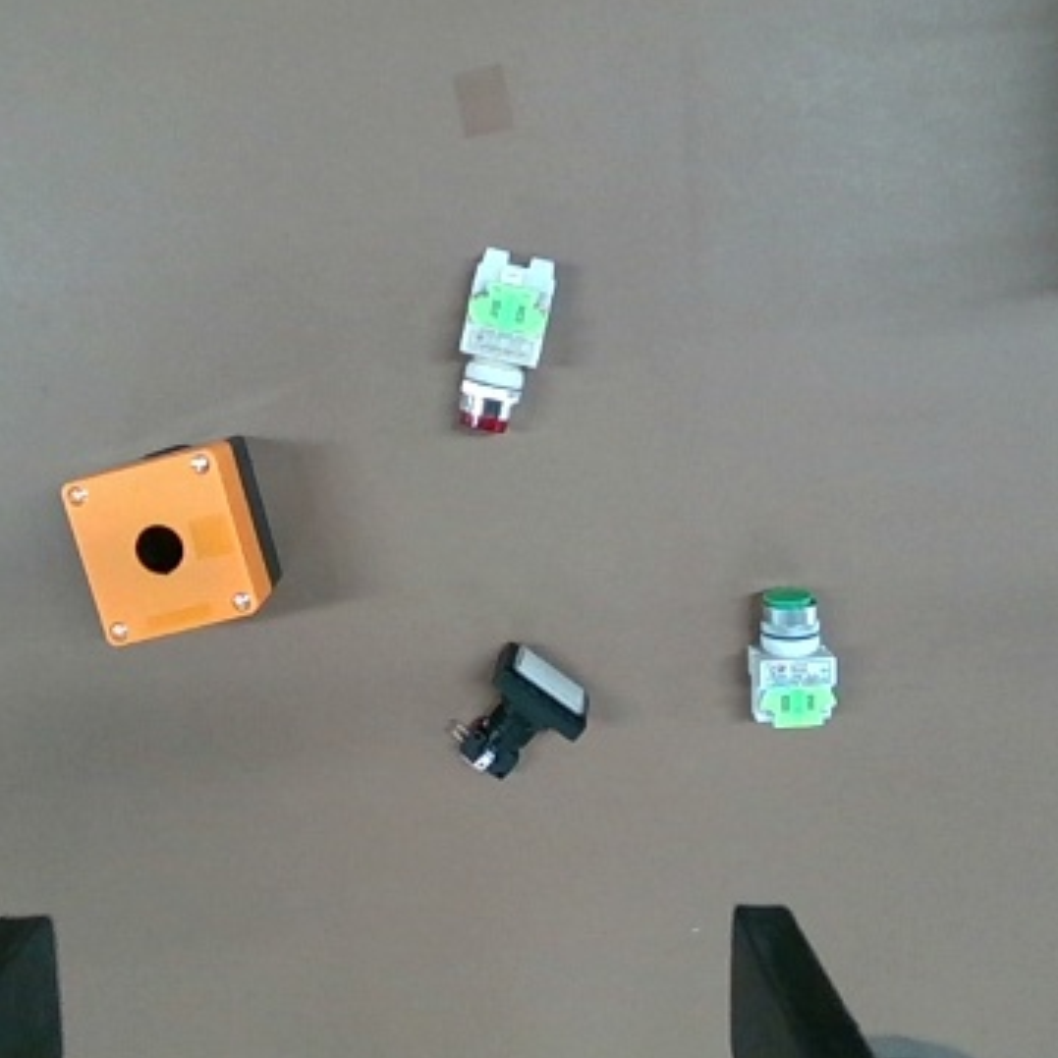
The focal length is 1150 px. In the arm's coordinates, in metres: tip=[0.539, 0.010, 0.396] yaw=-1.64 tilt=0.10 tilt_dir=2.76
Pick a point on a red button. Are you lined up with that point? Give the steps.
Red button: pixel (502, 337)
Going straight down, the gripper lands at: (478, 483)
Error right in the image ≈ 0.014 m
Error up in the image ≈ 0.072 m
Image right, in the arm's axes = (cos(yaw), sin(yaw)) = (cos(-1.64), sin(-1.64)) = (-0.069, -0.998)
Image up, in the arm's axes = (-sin(yaw), cos(yaw)) = (0.998, -0.069)
Move = error right × image right + error up × image up = 0.014 × (-0.069, -0.998) + 0.072 × (0.998, -0.069) = (0.071, -0.019) m
New position = tip + move = (0.539, 0.010) + (0.071, -0.019) = (0.610, -0.009) m
Distance to move = √(0.071² + (-0.019)²) = 0.073 m
Lined up (within 0.02 m)? 0.073 ≥ 0.02, so no
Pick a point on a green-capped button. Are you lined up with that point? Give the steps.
Green-capped button: pixel (794, 661)
Going straight down, the gripper lands at: (478, 483)
Error right in the image ≈ 0.151 m
Error up in the image ≈ -0.086 m
Image right, in the arm's axes = (cos(yaw), sin(yaw)) = (cos(-1.64), sin(-1.64)) = (-0.069, -0.998)
Image up, in the arm's axes = (-sin(yaw), cos(yaw)) = (0.998, -0.069)
Move = error right × image right + error up × image up = 0.151 × (-0.069, -0.998) + (-0.086) × (0.998, -0.069) = (-0.096, -0.145) m
New position = tip + move = (0.539, 0.010) + (-0.096, -0.145) = (0.443, -0.135) m
Distance to move = √((-0.096)² + (-0.145)²) = 0.174 m
Lined up (within 0.02 m)? 0.174 ≥ 0.02, so no
